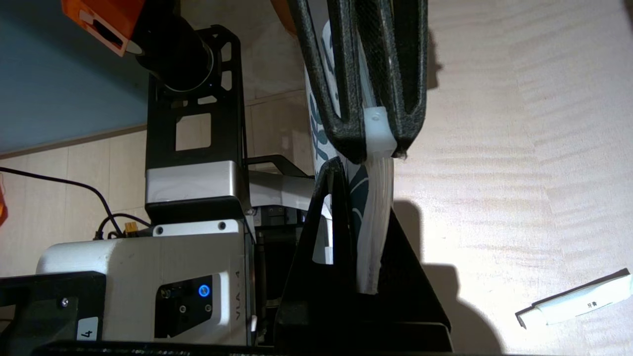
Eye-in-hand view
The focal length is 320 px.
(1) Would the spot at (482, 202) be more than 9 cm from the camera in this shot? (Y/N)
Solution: Y
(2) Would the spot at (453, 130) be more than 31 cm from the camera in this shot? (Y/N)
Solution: N
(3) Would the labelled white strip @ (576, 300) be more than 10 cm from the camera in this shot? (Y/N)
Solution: Y
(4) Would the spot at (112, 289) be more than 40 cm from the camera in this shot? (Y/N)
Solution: N
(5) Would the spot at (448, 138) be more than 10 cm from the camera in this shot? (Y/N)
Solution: Y
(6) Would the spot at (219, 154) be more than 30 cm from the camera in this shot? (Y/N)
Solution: Y
